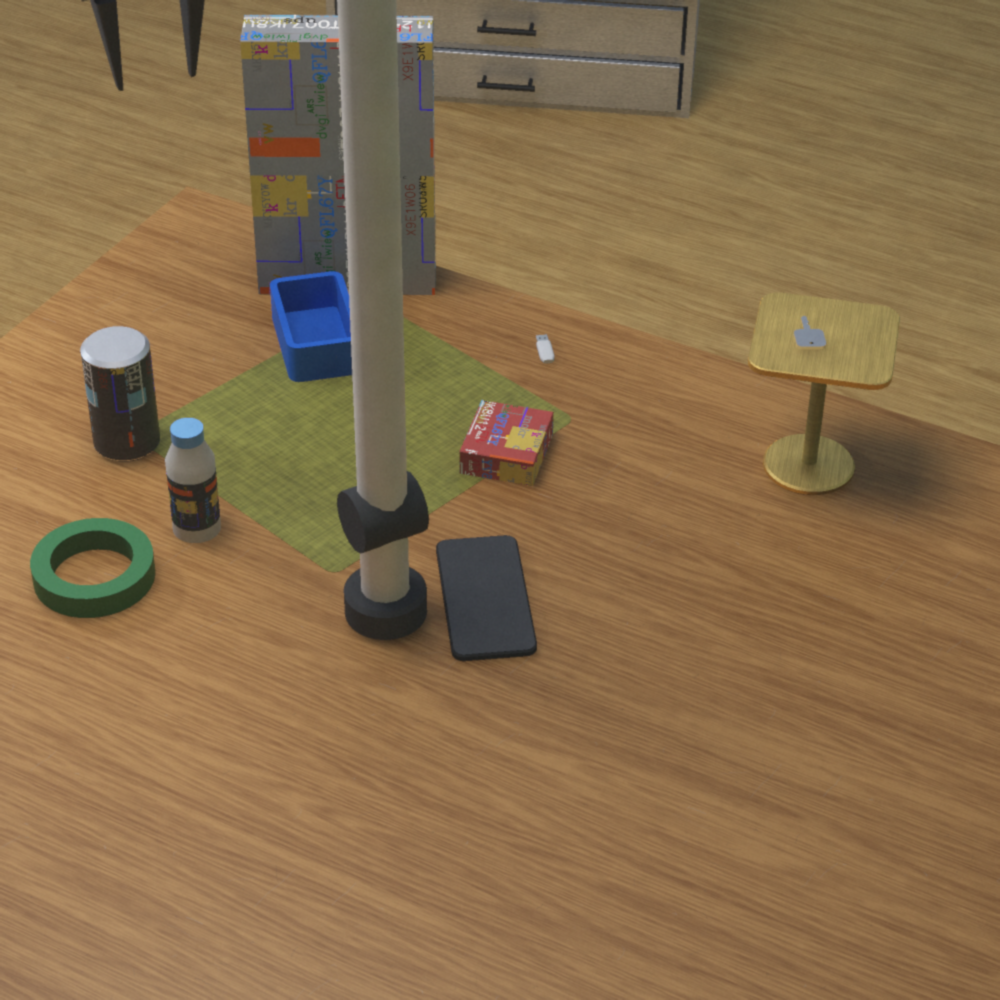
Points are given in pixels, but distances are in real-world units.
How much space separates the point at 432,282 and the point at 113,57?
18.07 inches

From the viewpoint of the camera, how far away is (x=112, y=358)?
6.951 feet

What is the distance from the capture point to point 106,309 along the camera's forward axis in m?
2.391

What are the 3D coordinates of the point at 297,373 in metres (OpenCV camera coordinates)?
(-0.208, -0.130, 2.287)

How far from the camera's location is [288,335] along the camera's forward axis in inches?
89.88

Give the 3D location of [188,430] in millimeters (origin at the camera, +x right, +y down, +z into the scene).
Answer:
(-285, -64, 2039)

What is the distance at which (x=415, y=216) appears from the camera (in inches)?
92.58

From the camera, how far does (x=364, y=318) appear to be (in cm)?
179.1

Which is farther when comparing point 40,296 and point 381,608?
point 40,296

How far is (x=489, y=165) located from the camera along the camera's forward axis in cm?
382.7

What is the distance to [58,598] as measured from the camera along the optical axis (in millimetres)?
2013

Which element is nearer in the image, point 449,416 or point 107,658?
point 107,658

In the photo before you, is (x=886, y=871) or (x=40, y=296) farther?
(x=40, y=296)

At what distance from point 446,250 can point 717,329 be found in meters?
0.476

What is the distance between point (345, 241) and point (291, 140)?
0.134 meters

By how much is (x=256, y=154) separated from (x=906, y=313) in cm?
149.8

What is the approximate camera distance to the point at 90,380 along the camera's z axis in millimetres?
2135
